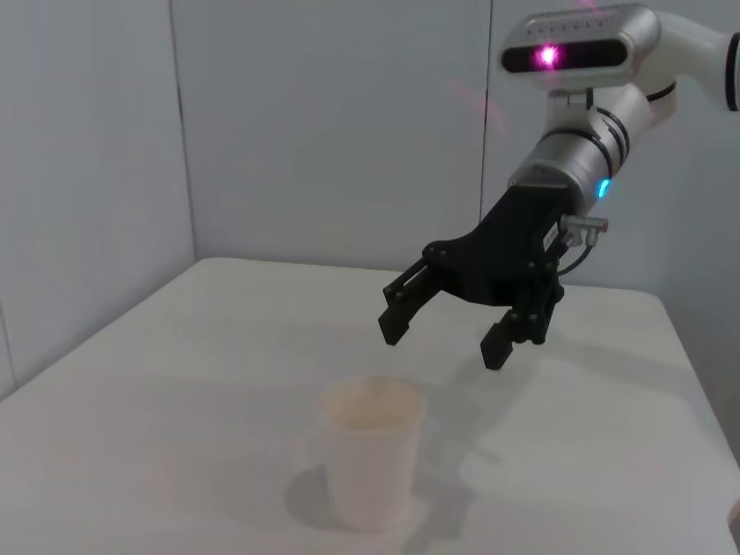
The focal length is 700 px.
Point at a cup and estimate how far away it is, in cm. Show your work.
Pixel: (370, 457)
Opposite edges: (374, 376), (374, 532)
Apparent size = 532 - 376 = 156 px
Actual size ≈ 10.0 cm
Depth = focal length * actual size / apparent size = 700 * 10.0 / 156 = 44.9 cm
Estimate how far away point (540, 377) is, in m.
0.672
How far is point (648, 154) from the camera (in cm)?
83.0
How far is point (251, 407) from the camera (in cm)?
60.5
